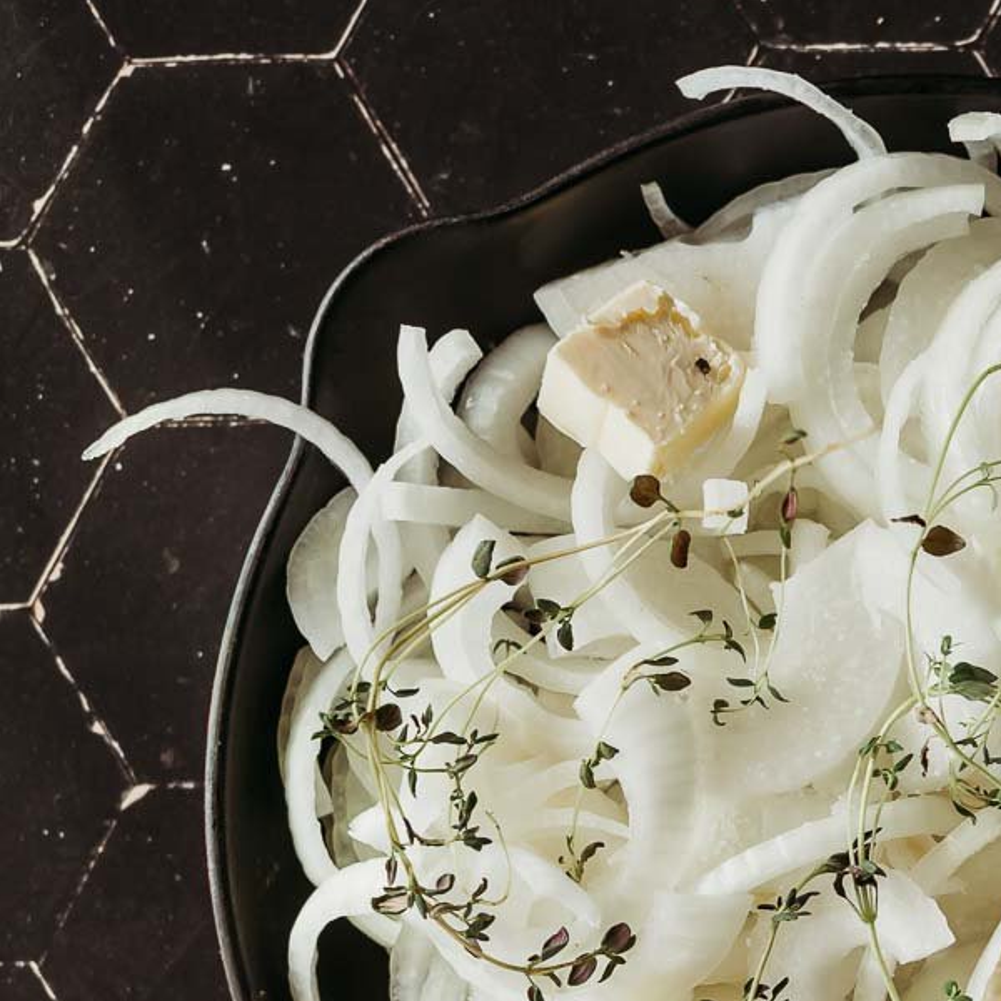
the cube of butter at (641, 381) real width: 3.5cm
